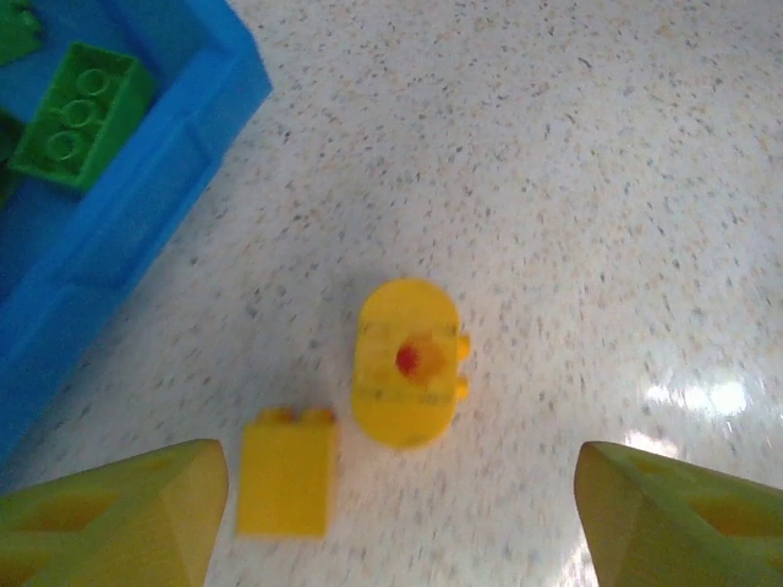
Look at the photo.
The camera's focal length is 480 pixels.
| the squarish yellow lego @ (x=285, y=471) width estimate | 3.3 cm |
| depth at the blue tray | 17.0 cm |
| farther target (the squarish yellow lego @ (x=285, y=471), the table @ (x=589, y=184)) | the table |
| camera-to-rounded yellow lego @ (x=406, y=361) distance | 17.4 cm |
